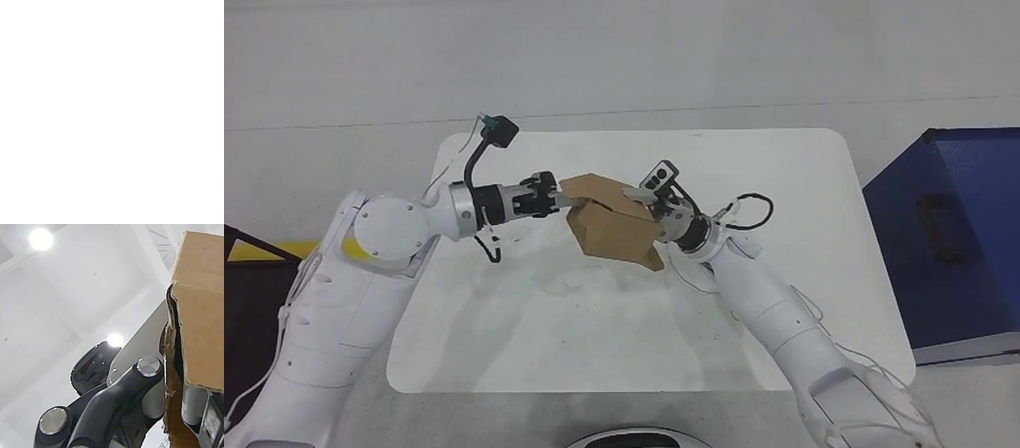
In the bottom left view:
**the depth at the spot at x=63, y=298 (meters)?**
3.767 meters

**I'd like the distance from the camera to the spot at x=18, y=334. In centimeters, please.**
405.0 centimeters

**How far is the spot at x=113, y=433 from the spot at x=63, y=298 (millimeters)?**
3794 millimeters

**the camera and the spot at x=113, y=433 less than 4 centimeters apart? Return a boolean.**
False

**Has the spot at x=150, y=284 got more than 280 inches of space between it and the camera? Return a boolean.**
False

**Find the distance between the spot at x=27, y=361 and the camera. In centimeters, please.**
421.9 centimeters

